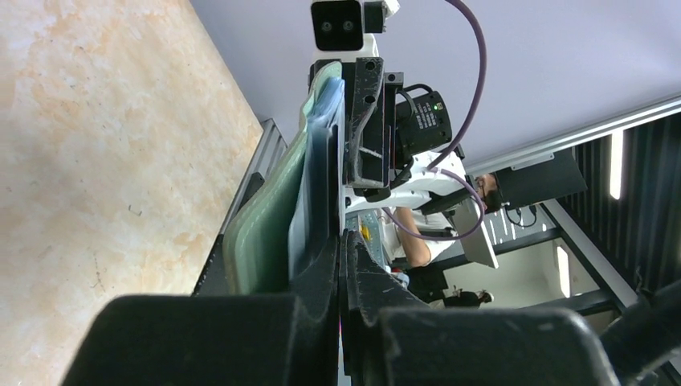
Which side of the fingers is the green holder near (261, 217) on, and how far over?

left: 0.023 m

